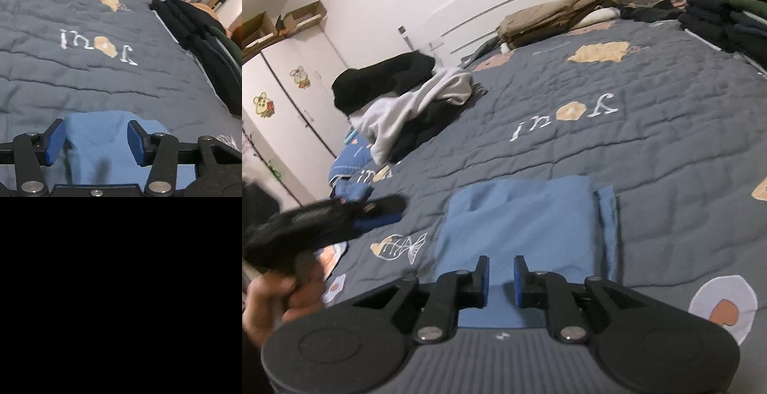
**How far is the point at [57, 33] from where the picture was taken?**
~38.9 cm

**How far is the point at [189, 104] from where the picture was taken?**
~56.1 cm

**How far is the point at [180, 118] from where the picture was taken?**
~47.7 cm

**How far is the point at [133, 19] from where the picture was taken?**
~76.6 cm

**How far is the point at [237, 45] from where the picture was taken?**
~72.6 cm

